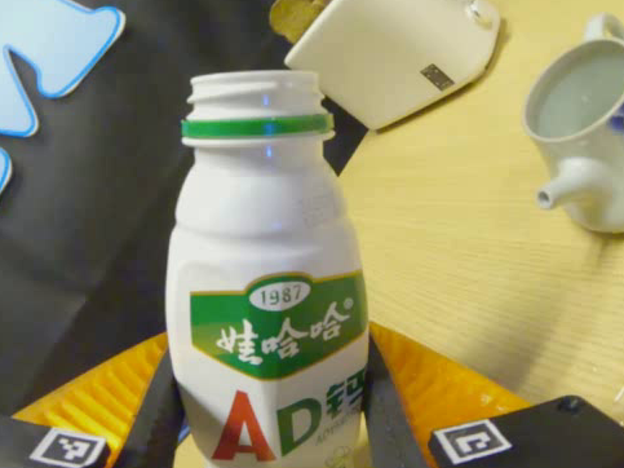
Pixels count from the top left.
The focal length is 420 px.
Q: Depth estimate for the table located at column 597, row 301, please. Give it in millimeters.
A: 149 mm
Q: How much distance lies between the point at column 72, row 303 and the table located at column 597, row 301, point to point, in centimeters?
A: 54.7 cm
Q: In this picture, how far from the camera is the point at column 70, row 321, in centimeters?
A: 47.7 cm
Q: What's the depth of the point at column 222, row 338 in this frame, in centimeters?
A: 9.2 cm
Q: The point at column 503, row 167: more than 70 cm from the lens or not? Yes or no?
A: no
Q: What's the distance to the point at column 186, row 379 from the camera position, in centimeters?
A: 10.4 cm
